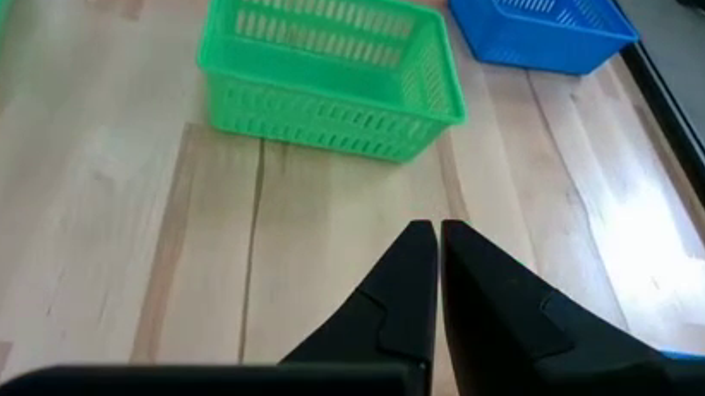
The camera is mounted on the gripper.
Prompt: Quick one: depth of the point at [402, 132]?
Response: 32.8 centimeters

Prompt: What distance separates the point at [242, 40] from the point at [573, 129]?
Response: 27.3 centimeters

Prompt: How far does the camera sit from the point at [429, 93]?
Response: 36.4 centimeters

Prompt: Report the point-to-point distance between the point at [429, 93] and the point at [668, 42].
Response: 286.4 centimeters

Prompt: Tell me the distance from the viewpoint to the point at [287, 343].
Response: 27.2 centimeters

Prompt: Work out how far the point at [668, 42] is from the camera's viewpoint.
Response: 266.0 centimeters

